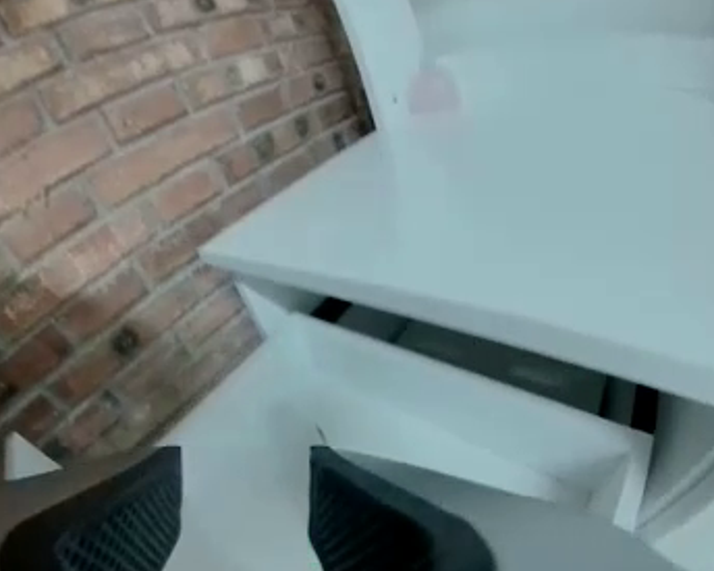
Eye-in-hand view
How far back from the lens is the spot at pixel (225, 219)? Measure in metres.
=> The spot at pixel (225, 219) sits about 0.433 metres away.
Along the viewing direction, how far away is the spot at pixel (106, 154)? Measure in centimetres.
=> Somewhere near 27.4 centimetres.
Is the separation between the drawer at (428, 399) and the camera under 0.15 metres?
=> no
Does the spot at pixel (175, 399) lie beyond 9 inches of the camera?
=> yes
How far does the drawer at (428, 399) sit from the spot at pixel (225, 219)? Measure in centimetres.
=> Roughly 36.0 centimetres in a straight line.
